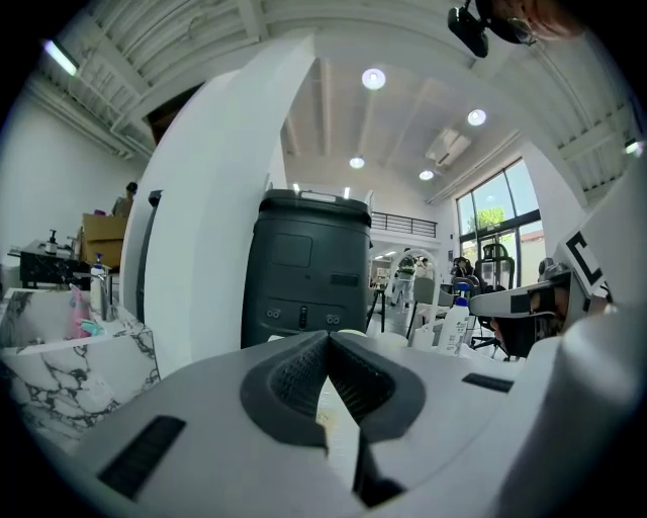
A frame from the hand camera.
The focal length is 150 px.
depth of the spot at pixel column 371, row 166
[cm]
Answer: Roughly 569.1 centimetres.
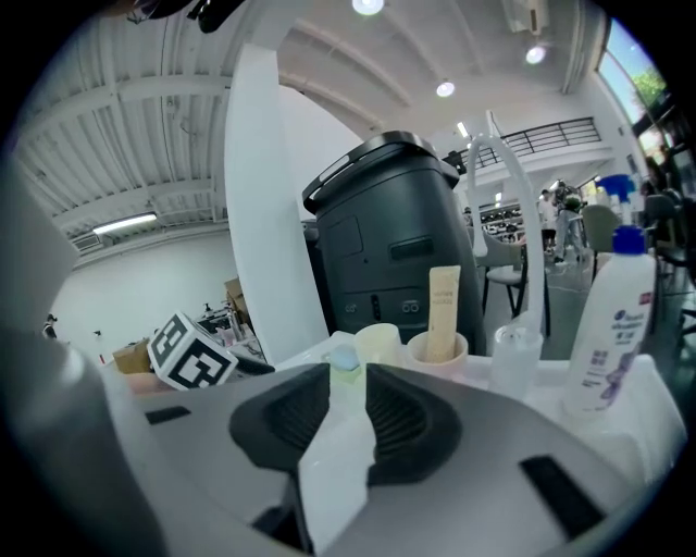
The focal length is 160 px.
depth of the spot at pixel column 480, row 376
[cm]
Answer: Roughly 18.2 centimetres.
